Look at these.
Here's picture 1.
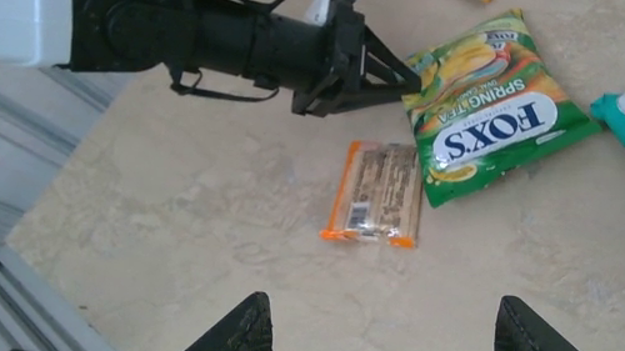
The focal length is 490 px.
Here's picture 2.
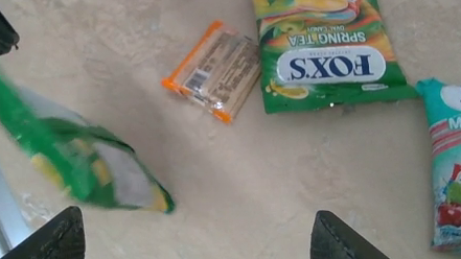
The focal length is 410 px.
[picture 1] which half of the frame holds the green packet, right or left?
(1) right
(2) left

1

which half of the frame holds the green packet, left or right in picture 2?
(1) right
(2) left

2

